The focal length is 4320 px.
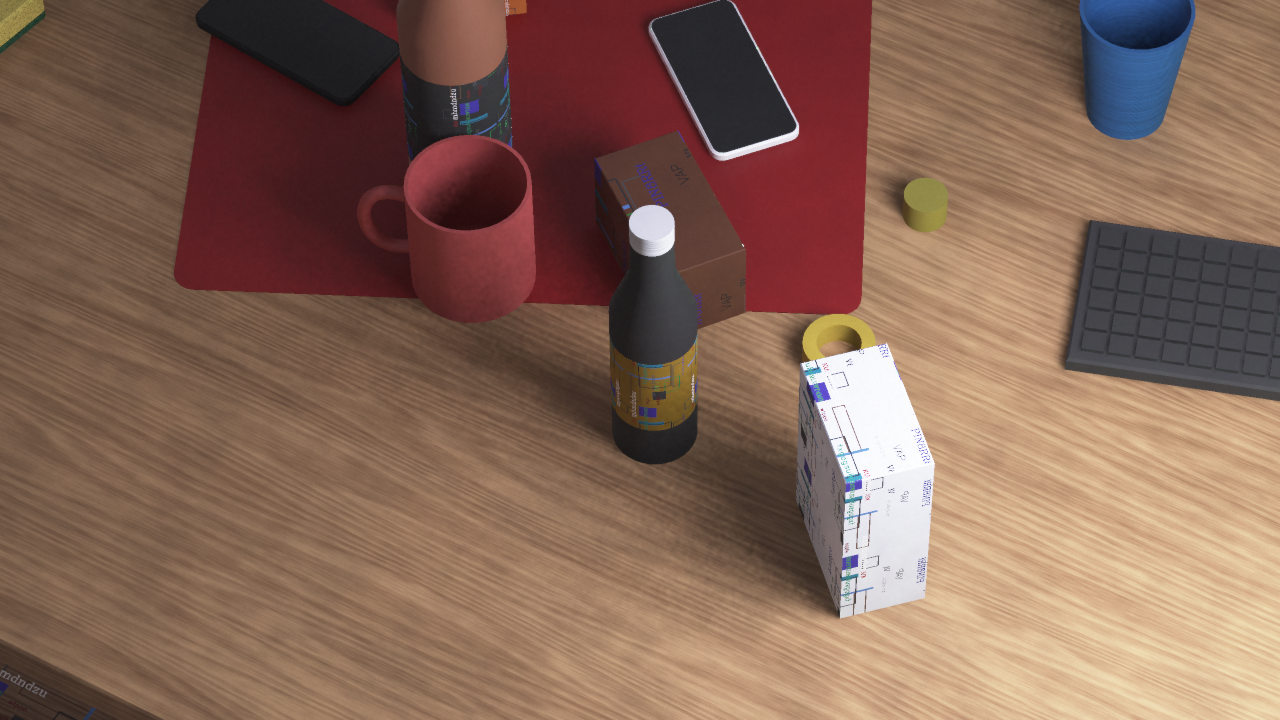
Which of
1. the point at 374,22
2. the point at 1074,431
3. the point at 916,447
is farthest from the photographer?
the point at 374,22

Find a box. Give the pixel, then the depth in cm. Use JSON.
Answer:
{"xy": [693, 211], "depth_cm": 304.9}

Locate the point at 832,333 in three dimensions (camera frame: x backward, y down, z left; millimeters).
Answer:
(-3064, -19, -137)

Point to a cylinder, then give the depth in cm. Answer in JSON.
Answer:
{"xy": [925, 204], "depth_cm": 311.7}

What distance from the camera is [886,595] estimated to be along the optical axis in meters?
2.922

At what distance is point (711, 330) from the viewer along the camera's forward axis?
10.102 ft

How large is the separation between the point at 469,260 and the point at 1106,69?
0.485 m

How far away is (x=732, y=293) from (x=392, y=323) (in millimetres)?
245

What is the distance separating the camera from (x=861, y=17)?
325.6cm

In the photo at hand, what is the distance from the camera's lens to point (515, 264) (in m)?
3.054

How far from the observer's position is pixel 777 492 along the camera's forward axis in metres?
2.993

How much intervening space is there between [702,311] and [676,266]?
57 millimetres

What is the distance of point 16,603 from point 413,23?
0.484 metres

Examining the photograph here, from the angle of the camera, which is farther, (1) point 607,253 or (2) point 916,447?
(1) point 607,253

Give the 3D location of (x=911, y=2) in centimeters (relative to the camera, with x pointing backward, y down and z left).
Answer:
(-326.5, -27.0, -20.5)

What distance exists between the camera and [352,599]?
294.4 centimetres

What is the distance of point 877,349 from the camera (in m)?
2.869

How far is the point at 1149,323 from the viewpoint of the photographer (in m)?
3.057

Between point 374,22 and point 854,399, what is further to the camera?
point 374,22
